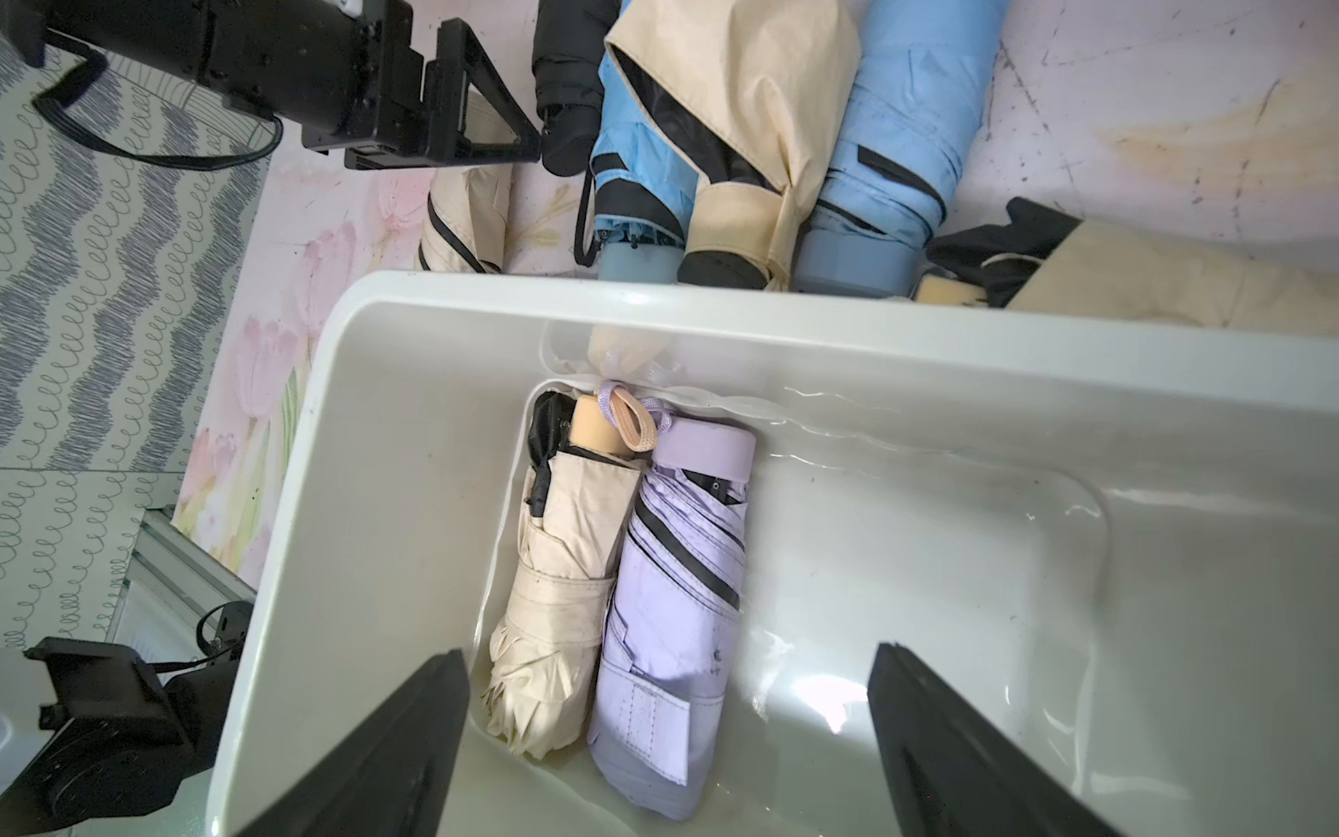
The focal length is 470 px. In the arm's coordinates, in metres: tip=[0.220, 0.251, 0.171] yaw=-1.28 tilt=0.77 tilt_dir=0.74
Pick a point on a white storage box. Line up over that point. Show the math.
White storage box: pixel (1043, 498)
Going straight down, the gripper lands at: (787, 584)
Error right in the picture ≈ 0.109 m
Error up in the picture ≈ 0.038 m
Picture right, in the arm's axes = (cos(yaw), sin(yaw)) = (cos(-1.28), sin(-1.28)) = (0.287, -0.958)
Picture up, in the arm's axes = (-sin(yaw), cos(yaw)) = (0.958, 0.287)
Move = error right × picture right + error up × picture up = 0.109 × (0.287, -0.958) + 0.038 × (0.958, 0.287) = (0.068, -0.094) m
Goal = tip + move = (0.220, 0.251) + (0.068, -0.094) = (0.288, 0.157) m
Distance to move = √(0.068² + (-0.094)²) = 0.116 m
Lined up before the move (within 0.02 m)? 0.116 ≥ 0.02, so no
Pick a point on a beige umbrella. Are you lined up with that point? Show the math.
Beige umbrella: pixel (583, 478)
Going straight down, the gripper lands at: (787, 584)
Error right in the picture ≈ -0.085 m
Error up in the picture ≈ 0.047 m
Picture right, in the arm's axes = (cos(yaw), sin(yaw)) = (cos(-1.28), sin(-1.28)) = (0.287, -0.958)
Picture up, in the arm's axes = (-sin(yaw), cos(yaw)) = (0.958, 0.287)
Move = error right × picture right + error up × picture up = -0.085 × (0.287, -0.958) + 0.047 × (0.958, 0.287) = (0.021, 0.095) m
Goal = tip + move = (0.220, 0.251) + (0.021, 0.095) = (0.241, 0.346) m
Distance to move = √(0.021² + 0.095²) = 0.097 m
Lined up (within 0.02 m)? 0.097 ≥ 0.02, so no
